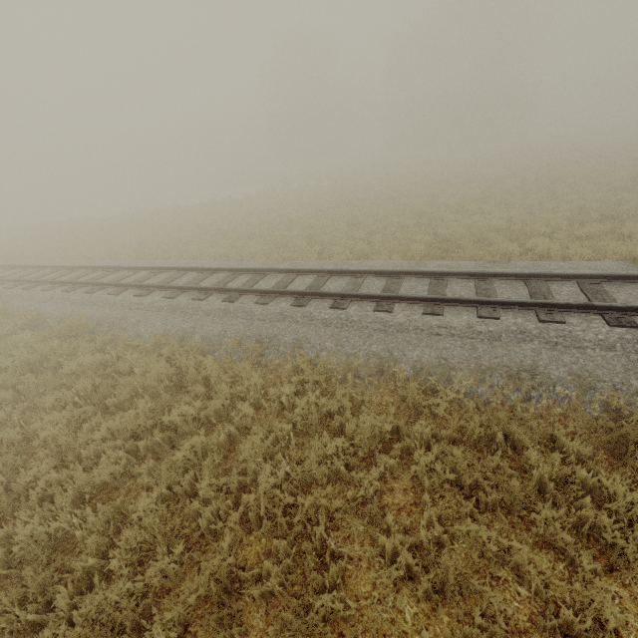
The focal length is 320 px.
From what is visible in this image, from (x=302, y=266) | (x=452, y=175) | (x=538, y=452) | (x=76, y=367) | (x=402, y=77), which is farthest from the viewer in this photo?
(x=402, y=77)

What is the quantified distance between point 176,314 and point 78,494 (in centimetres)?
509

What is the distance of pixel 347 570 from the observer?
11.9 ft

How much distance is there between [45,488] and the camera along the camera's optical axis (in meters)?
4.83

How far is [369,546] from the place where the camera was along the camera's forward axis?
3.64 meters

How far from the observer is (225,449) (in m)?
5.28

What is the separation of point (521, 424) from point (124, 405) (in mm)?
7122

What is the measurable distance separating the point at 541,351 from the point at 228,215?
21.1 metres

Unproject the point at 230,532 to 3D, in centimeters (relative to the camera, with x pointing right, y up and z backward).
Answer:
(-106, -257, -384)

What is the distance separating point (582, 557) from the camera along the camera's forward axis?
327cm

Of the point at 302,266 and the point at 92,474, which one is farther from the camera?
the point at 302,266

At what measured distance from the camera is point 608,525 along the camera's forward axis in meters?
3.42

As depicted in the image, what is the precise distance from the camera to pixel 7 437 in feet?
18.6

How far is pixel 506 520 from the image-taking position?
12.3 feet

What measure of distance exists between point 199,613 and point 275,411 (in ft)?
9.59

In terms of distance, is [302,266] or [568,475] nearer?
[568,475]

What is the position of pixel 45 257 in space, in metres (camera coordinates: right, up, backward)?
(-16.08, 3.60, -18.75)

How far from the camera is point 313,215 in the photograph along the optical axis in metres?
19.8

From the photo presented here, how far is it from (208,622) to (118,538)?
2.00 meters

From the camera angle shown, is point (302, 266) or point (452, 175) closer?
point (302, 266)

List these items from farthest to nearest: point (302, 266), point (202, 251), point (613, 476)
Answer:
point (202, 251) → point (302, 266) → point (613, 476)

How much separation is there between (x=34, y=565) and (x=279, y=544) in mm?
2813
